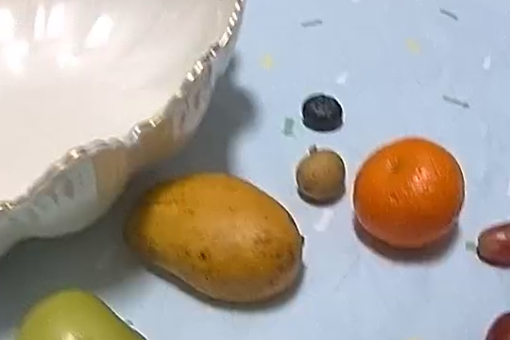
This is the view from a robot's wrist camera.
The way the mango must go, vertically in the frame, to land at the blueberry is up.
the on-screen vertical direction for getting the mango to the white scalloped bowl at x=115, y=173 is up
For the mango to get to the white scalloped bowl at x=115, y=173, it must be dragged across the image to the left.
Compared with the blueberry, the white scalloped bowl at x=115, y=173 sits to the left in the photo.
